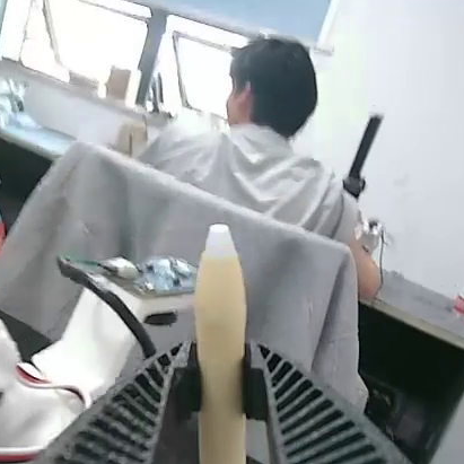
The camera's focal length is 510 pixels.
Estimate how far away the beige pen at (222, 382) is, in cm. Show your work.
True size ≈ 1.0 cm
Opposite edges: (201, 382), (242, 382)
Apparent size = 242 - 201 = 41 px
Distance from the camera = focal length * true size / apparent size = 510 * 1.0 / 41 = 12.4 cm
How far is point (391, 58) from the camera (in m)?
1.831
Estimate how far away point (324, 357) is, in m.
0.723
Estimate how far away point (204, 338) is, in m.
0.122
